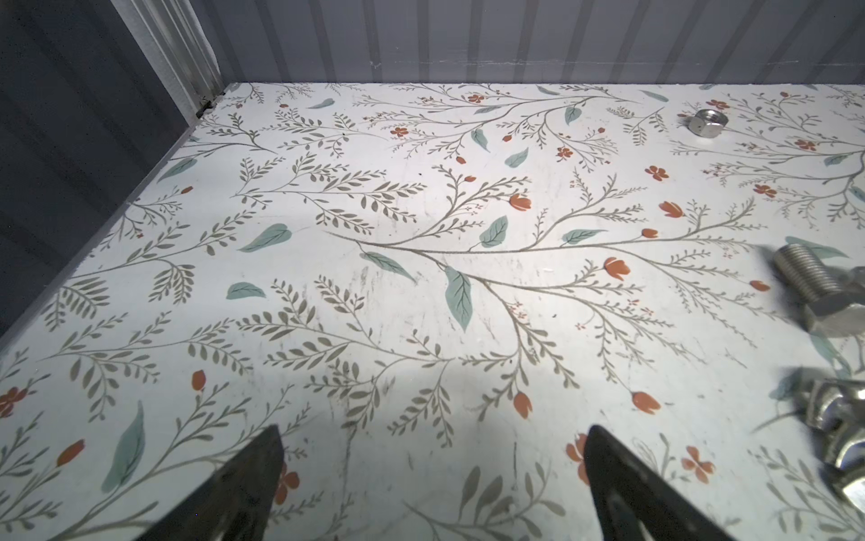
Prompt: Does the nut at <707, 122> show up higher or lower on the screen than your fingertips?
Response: higher

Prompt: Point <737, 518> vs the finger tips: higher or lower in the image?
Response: lower

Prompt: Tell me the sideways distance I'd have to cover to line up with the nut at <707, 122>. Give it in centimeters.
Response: right: 24.1 cm

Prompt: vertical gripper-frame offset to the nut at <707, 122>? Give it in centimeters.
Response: up: 7.7 cm

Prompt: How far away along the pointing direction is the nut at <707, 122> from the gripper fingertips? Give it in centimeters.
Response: 22.4 cm

